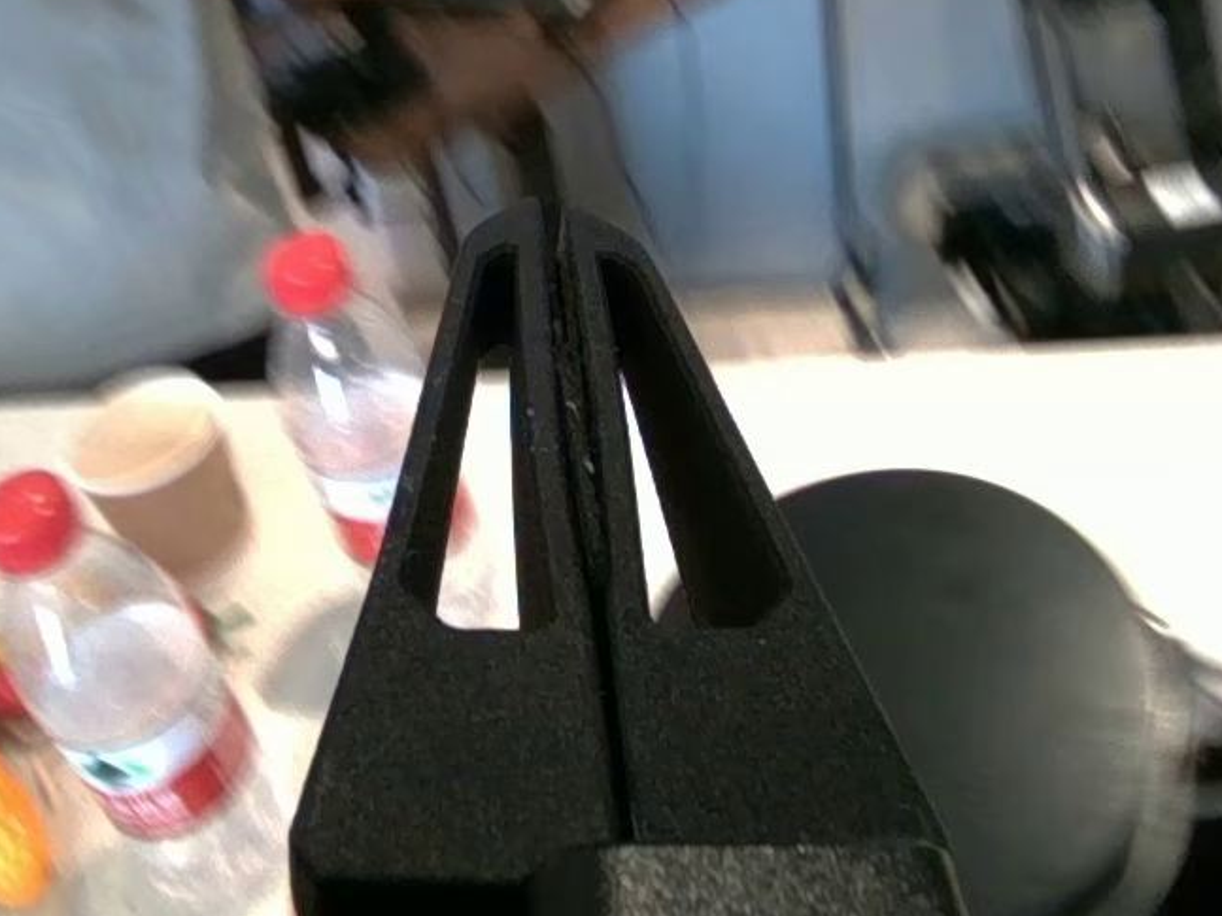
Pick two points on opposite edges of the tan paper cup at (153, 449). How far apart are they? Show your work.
Real size ≈ 10.5 cm
Edge pixels: (102, 398), (249, 544)
Size in the image = sqrt((249 - 102)^2 + (544 - 398)^2) = 207 px
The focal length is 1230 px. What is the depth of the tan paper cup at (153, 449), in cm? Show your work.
Distance from the camera = focal length * real size / size in the image = 1230 * 10.5 / 207 = 62.4 cm
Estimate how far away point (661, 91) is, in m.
1.818
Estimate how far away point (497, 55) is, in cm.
113.6
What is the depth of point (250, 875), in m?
0.504
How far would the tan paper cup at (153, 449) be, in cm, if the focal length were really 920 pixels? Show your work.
Distance from the camera = focal length * real size / size in the image = 920 * 10.5 / 207 = 46.7 cm
